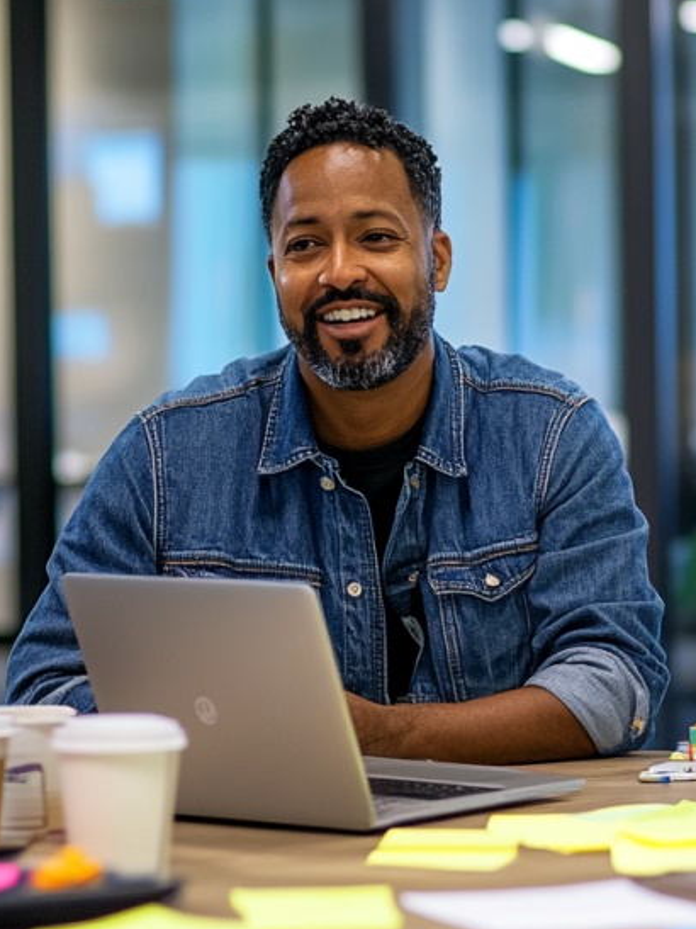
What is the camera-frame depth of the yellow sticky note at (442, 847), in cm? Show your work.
Edge pixels: (373, 850), (517, 854)
Real size across the line of sight ≈ 11.4 cm
Size in the image = √((517 − 373)² + (854 − 850)²) = 144 px
Focal length ≈ 1980 px
Depth = focal length × real size / size in the image = 1980 × 11.4 / 144 = 156.8 cm
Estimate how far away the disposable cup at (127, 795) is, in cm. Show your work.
Edge pixels: (121, 714), (122, 874)
Real size across the line of sight ≈ 11.5 cm
Size in the image = √((122 − 121)² + (874 − 714)²) = 160 px
Depth = focal length × real size / size in the image = 1980 × 11.5 / 160 = 142.3 cm
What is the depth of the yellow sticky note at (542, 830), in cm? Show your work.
Edge pixels: (488, 829), (616, 829)
Real size across the line of sight ≈ 10.6 cm
Size in the image = 616 − 488 = 128 px
Depth = focal length × real size / size in the image = 1980 × 10.6 / 128 = 164.0 cm
